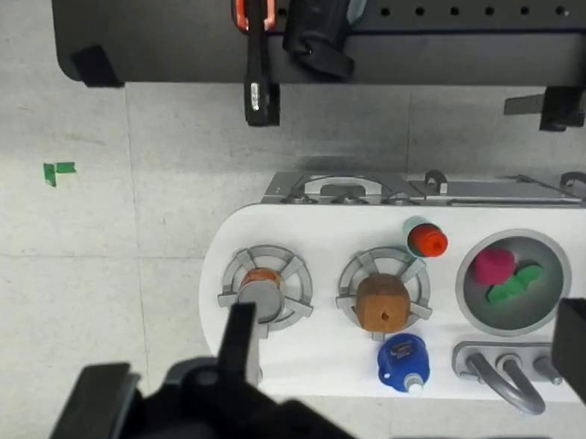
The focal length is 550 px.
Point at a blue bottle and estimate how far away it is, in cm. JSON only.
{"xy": [403, 360], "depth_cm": 76.1}
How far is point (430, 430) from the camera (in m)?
1.39
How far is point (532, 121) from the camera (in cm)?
117.0
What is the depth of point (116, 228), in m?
1.27
